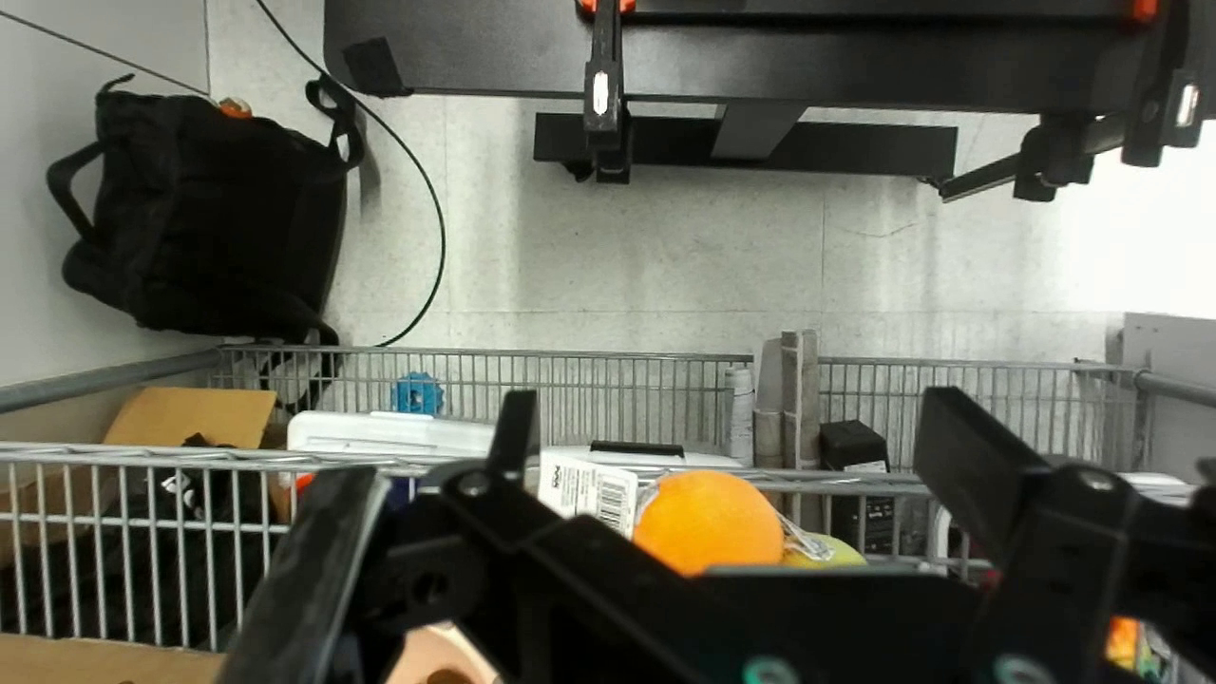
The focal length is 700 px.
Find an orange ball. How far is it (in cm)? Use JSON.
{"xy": [708, 522], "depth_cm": 36.2}
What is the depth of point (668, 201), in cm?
112.1
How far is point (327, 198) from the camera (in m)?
1.084
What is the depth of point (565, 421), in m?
1.119
